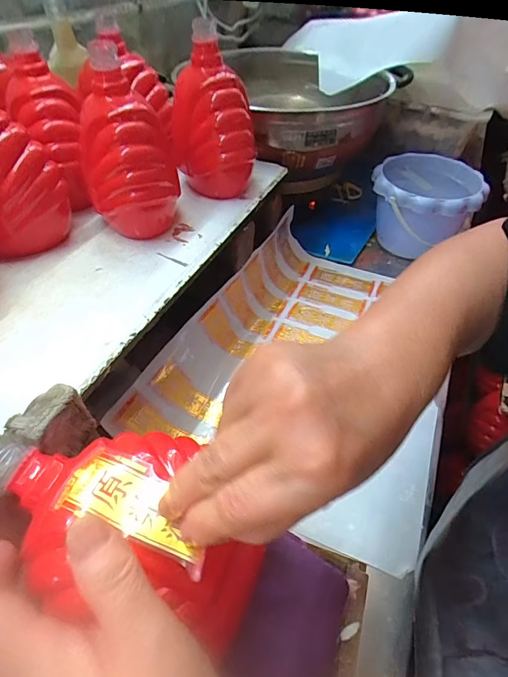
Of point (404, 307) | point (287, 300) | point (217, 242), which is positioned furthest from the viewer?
point (287, 300)

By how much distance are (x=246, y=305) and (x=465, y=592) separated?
0.37 m

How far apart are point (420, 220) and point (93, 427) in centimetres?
48.1

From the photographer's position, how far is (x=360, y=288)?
1.937 feet

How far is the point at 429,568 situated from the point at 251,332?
12.88 inches

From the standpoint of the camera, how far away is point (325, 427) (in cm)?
15.5

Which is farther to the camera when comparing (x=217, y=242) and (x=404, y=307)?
(x=217, y=242)

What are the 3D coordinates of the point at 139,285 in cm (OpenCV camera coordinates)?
(-10.9, -5.1, 38.8)

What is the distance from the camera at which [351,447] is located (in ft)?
0.52

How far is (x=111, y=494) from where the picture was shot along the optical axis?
21.8cm

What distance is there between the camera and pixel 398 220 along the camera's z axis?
0.57 metres

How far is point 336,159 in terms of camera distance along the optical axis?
0.60m

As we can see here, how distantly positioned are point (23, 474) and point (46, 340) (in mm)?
137

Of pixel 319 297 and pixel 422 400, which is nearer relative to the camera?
pixel 422 400

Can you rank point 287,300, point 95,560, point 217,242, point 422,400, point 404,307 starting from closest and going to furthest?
point 95,560 < point 422,400 < point 404,307 < point 217,242 < point 287,300

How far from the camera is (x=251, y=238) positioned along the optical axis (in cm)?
49.8

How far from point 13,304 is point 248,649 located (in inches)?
13.16

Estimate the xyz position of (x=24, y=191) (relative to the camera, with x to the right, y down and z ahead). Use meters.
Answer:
(-0.215, -0.137, 0.379)

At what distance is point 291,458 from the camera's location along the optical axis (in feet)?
0.51

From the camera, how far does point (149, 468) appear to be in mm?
228

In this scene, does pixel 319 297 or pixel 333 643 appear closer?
pixel 333 643

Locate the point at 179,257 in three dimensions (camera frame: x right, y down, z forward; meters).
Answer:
(-0.075, -0.082, 0.411)

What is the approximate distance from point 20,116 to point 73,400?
0.32 meters
